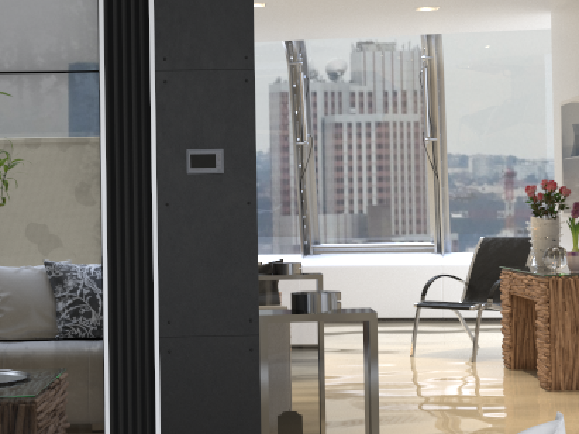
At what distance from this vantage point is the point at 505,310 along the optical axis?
934 centimetres

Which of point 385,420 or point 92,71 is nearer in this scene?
point 92,71

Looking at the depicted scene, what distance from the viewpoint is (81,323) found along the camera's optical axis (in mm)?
3628

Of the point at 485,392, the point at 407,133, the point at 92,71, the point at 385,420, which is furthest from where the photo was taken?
the point at 407,133

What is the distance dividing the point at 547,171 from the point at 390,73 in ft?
6.47

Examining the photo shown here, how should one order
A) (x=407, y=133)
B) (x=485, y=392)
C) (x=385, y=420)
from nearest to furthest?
1. (x=385, y=420)
2. (x=485, y=392)
3. (x=407, y=133)

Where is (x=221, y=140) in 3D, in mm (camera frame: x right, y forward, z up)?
(-197, 3644, 225)

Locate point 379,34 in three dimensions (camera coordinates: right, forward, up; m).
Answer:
(0.87, 12.02, 1.76)

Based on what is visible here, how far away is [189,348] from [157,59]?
847 millimetres

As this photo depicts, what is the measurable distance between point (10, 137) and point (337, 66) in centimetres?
1002

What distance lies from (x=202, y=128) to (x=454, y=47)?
32.2 feet

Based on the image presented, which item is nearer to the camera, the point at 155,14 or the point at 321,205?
the point at 155,14

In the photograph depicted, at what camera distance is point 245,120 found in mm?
3647

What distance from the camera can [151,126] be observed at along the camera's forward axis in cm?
364

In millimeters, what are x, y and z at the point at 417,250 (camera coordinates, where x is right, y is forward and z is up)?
(1407, 13728, -362)

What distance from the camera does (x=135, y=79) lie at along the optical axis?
3645 mm

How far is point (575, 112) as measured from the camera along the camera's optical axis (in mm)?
9518

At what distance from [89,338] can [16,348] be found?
0.21m

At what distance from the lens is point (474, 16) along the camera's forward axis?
11005 mm

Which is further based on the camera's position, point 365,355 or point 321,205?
point 321,205

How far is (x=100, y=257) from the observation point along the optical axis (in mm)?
3631

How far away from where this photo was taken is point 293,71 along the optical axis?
44.2 ft

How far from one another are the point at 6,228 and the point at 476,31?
8921 mm
